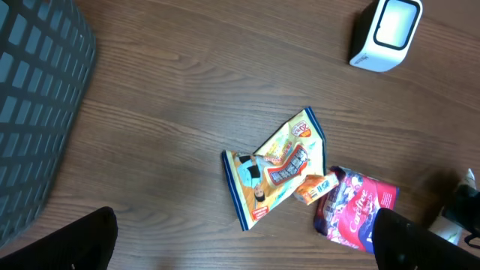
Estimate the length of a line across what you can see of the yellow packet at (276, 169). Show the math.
Physical span ~ 19.9 cm
Edges: (231, 193), (326, 143)
Span in the image = sqrt((326 - 231)**2 + (193 - 143)**2) = 107 px
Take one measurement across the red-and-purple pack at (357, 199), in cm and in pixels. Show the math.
Physical span ~ 13.1 cm
Edges: (341, 244), (366, 176)
Span in the image = sqrt((366 - 341)**2 + (244 - 176)**2) = 72 px
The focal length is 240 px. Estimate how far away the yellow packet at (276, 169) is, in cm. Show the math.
Depth = focal length * physical span / span in the image = 240 * 19.9 / 107 = 44.6 cm
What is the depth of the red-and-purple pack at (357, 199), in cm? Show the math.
Depth = focal length * physical span / span in the image = 240 * 13.1 / 72 = 43.7 cm
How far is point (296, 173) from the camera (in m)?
0.406
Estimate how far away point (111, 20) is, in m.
0.430
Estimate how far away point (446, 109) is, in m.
0.543
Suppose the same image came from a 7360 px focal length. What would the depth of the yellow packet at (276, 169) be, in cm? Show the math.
Depth = focal length * physical span / span in the image = 7360 * 19.9 / 107 = 1368.8 cm
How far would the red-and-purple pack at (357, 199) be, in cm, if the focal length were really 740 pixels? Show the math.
Depth = focal length * physical span / span in the image = 740 * 13.1 / 72 = 134.6 cm
